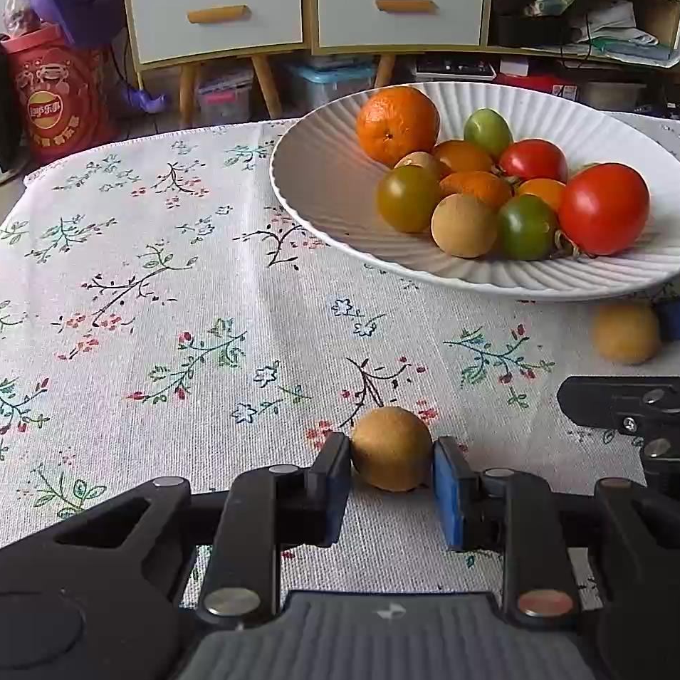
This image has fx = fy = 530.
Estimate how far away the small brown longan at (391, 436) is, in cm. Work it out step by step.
Actual size ≈ 2.5 cm
Edge pixels: (391, 406), (391, 492)
Apparent size = 492 - 406 = 86 px
Distance = focal length * actual size / apparent size = 530 * 2.5 / 86 = 15.4 cm
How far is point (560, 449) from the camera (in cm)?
17.1
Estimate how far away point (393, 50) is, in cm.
104.5
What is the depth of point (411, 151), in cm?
24.9
